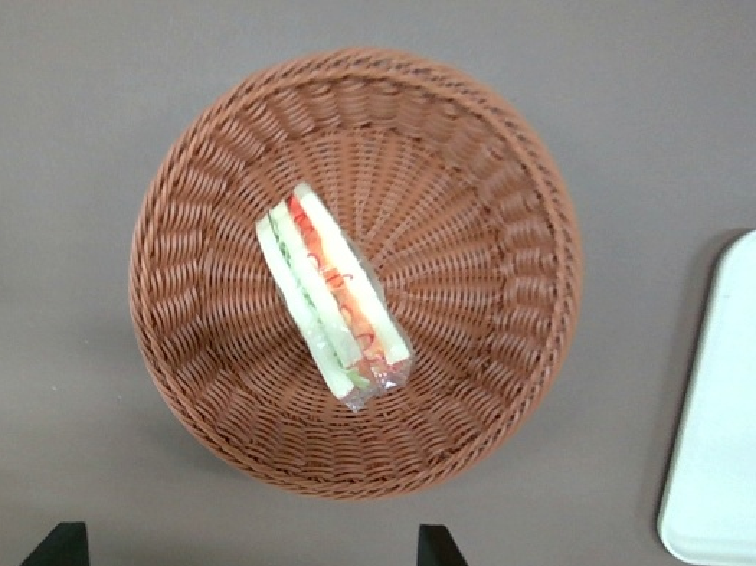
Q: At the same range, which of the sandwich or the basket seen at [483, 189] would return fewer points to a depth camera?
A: The sandwich
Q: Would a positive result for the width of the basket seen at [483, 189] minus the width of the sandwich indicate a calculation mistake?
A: No
